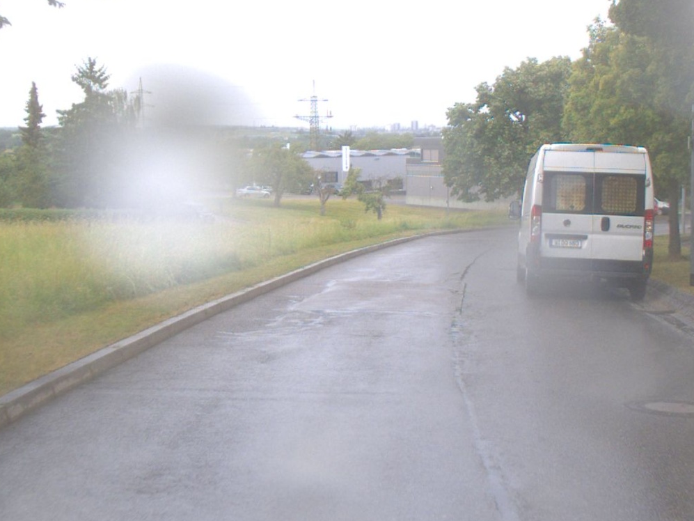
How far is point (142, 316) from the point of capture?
13.1 metres

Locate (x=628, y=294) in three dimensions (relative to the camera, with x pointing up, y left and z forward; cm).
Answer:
(-57, -493, 1986)

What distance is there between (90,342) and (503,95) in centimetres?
5476

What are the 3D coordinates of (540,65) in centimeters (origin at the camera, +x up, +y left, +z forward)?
(1057, -1099, 6386)

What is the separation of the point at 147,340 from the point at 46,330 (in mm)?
1062

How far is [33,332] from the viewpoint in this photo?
37.5 feet

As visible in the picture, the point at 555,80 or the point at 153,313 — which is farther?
the point at 555,80

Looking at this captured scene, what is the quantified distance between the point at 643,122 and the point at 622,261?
18.2 feet

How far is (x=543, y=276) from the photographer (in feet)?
64.5

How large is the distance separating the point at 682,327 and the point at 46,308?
8.07 meters

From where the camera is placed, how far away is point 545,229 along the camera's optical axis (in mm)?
18943

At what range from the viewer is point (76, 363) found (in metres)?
9.83

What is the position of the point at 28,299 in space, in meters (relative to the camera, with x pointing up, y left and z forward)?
(-0.41, 3.58, 12.54)

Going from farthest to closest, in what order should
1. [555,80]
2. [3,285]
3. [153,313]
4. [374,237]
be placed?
[555,80]
[374,237]
[153,313]
[3,285]

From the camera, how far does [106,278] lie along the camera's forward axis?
48.2ft

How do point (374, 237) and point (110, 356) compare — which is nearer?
point (110, 356)

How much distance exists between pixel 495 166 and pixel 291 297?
45.3 metres

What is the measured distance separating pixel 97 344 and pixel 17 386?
2.37 meters

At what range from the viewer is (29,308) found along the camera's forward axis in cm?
1212

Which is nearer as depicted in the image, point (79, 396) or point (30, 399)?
point (30, 399)

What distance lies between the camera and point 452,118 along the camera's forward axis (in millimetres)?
66159

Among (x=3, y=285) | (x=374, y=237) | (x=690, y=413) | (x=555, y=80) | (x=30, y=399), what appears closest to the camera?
(x=30, y=399)

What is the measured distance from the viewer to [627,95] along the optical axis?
23.2m
